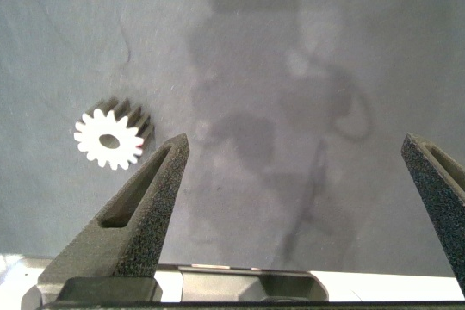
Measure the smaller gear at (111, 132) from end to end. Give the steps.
True span ~ 5.0 cm
Endpoints: (97, 158), (129, 102)
Span in pixels = sqrt((129 - 97)**2 + (158 - 102)**2) = 64 px
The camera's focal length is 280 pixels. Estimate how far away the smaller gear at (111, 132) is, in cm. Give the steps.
Distance from the camera = focal length * true span / span in pixels = 280 * 5.0 / 64 = 21.9 cm
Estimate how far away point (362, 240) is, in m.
0.331
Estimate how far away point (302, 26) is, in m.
0.204
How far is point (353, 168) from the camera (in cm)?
27.4
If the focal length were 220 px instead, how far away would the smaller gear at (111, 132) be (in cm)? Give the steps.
Distance from the camera = focal length * true span / span in pixels = 220 * 5.0 / 64 = 17.2 cm
